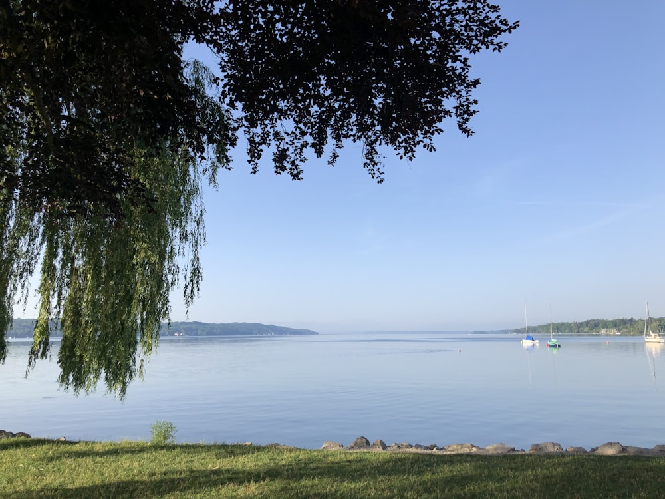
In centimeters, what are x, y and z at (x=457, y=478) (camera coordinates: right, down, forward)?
(211, 385, 773)

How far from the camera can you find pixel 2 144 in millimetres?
6215

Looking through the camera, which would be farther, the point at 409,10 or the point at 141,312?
the point at 141,312

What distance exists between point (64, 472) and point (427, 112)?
28.9 feet

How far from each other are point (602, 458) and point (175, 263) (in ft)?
33.9

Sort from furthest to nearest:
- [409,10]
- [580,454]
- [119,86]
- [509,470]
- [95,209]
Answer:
1. [580,454]
2. [509,470]
3. [95,209]
4. [119,86]
5. [409,10]

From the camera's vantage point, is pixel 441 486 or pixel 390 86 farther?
pixel 441 486

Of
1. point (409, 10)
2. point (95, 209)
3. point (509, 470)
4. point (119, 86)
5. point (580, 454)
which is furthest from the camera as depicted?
point (580, 454)

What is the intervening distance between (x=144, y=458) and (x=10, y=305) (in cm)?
466

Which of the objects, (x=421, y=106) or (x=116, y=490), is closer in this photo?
(x=421, y=106)

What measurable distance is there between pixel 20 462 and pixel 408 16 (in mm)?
10790

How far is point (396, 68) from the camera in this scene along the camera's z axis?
550cm

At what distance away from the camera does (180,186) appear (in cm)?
1154

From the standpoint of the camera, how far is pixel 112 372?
10.6 metres

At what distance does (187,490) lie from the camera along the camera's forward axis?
7062mm

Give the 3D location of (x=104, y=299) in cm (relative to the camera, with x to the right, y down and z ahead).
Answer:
(-513, 111, 1030)

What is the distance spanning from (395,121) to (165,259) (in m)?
7.21

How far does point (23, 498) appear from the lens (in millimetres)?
6637

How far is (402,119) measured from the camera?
6.02 meters

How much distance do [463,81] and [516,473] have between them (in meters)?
6.53

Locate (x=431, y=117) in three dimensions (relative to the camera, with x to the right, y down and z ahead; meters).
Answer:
(1.29, -1.72, 5.98)

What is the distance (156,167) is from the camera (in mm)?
10844

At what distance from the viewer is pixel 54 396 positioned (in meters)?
29.6
